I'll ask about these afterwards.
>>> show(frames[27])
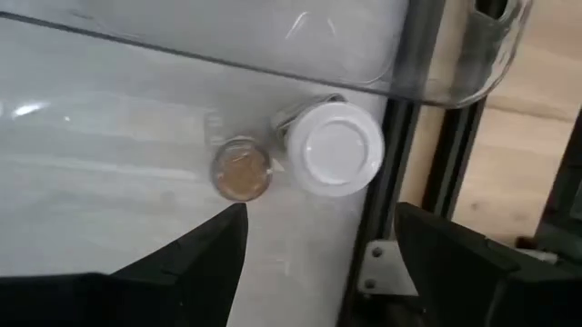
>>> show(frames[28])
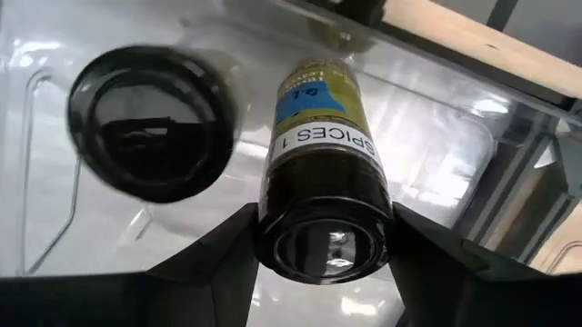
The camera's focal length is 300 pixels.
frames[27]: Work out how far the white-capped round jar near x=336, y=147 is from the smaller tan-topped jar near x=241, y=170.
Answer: It's about 7.2 cm.
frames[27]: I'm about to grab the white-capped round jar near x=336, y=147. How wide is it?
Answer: Maybe 4.6 cm.
